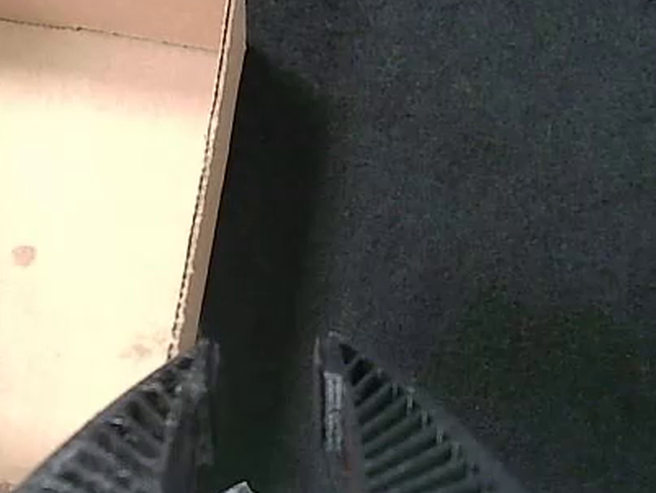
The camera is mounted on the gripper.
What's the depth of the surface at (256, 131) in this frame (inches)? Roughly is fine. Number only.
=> 8
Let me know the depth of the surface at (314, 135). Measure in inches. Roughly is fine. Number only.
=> 8
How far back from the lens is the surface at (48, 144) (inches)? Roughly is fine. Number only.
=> 8
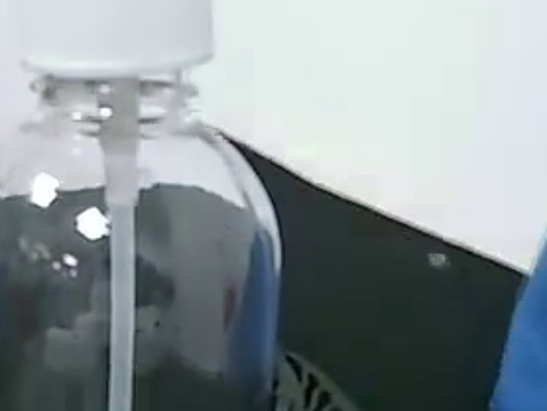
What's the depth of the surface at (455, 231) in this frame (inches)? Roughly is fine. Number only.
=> 17
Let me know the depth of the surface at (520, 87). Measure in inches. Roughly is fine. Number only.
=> 16
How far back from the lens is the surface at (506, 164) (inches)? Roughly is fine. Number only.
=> 17
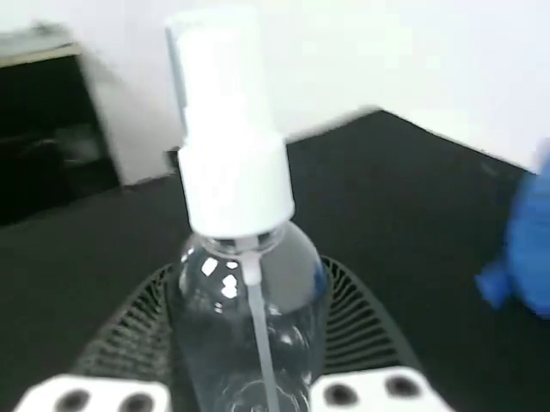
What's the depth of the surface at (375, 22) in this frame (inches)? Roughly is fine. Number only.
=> 22
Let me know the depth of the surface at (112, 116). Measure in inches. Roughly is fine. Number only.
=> 53
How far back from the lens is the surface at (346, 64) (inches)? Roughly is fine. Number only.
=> 25
